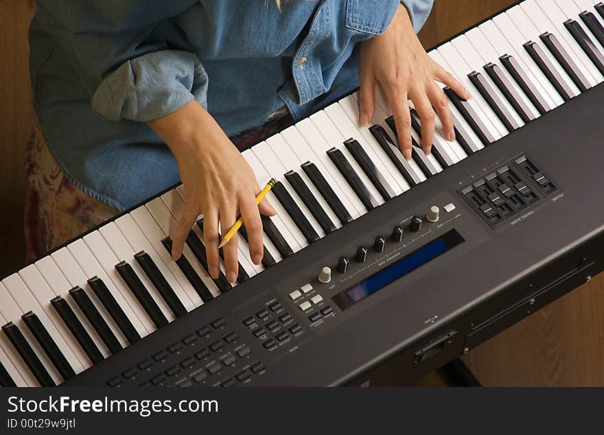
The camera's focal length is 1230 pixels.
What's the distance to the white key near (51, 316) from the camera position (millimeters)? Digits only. 1462
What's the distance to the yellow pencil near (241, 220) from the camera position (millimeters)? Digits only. 1488
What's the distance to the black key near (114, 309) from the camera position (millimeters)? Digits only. 1461
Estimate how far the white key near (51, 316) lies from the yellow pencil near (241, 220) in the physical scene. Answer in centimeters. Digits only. 25.4
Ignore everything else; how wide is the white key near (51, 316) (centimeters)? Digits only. 2.0
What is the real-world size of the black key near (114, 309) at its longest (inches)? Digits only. 3.6
